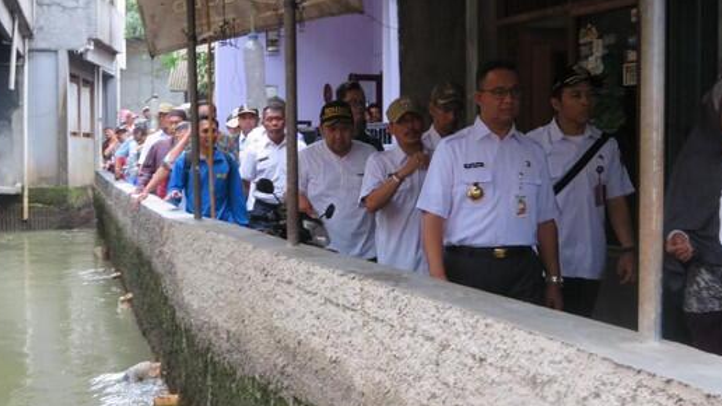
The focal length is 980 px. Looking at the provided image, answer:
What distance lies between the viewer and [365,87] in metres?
14.8

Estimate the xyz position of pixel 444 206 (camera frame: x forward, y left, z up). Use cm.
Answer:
(416, -35, -1)

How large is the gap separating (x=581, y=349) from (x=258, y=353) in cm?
250

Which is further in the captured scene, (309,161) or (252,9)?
(252,9)

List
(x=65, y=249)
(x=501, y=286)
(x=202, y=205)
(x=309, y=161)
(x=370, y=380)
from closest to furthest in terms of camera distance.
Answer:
(x=370, y=380), (x=501, y=286), (x=309, y=161), (x=202, y=205), (x=65, y=249)

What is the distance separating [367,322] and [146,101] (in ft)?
121

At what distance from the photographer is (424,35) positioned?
8130 mm

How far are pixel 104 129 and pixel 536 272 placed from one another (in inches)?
986

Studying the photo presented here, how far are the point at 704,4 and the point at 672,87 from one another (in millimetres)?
474

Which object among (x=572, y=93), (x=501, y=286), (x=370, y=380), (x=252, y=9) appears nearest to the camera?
(x=370, y=380)

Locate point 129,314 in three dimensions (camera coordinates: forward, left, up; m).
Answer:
(10.14, 2.41, -1.16)

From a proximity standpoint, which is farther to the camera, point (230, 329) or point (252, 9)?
point (252, 9)

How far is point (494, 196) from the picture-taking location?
13.8 ft

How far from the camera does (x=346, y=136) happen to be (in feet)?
18.9

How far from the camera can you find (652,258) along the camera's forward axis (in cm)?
244

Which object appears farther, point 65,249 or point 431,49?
point 65,249

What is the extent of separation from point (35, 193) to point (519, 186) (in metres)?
17.4

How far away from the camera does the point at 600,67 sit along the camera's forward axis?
6321mm

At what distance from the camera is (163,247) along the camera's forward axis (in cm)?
733

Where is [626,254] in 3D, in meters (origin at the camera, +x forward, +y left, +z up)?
(4.93, -1.31, -0.25)

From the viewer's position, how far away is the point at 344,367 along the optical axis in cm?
374

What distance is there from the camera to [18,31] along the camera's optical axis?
63.4 ft

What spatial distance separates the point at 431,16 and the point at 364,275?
4.74 metres
